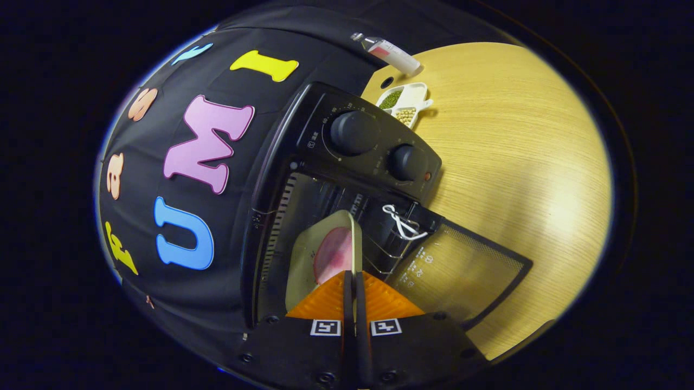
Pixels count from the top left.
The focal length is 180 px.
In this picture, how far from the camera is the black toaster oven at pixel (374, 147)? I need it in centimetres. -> 14.1 centimetres
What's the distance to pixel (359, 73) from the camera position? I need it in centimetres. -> 63.1 centimetres
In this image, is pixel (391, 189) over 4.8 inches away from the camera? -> yes
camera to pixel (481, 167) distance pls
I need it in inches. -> 6.8 inches
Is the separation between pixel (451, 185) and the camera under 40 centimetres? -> yes
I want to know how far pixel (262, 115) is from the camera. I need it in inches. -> 20.2 inches
